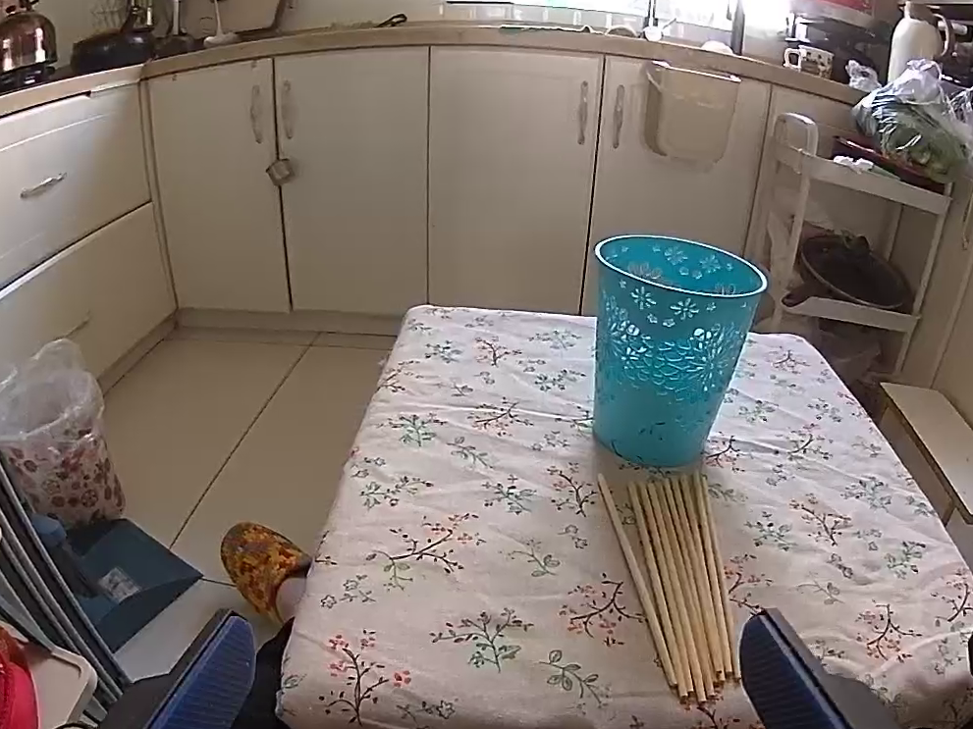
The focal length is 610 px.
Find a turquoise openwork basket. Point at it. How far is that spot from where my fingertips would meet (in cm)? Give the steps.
Where the fingertips would meet: pixel (492, 601), depth ≈ 13.1 cm
Turquoise openwork basket: pixel (675, 305), depth ≈ 39.4 cm
Forward = object depth − fingertip depth = 39.4 − 13.1 = 26.3 cm
Right of the fingertips ≈ 12.4 cm
Down from the fingertips ≈ -12.9 cm
Distance = √(forward² + right² + down²) = √(26.3² + 12.4² + (-12.9)²) = 31.8 cm
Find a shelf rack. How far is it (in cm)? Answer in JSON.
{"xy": [794, 137], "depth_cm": 97.9}
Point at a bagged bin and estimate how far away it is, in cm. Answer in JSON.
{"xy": [47, 407], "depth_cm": 80.0}
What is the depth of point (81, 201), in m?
1.04
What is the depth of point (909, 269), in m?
1.10
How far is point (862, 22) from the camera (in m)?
1.03
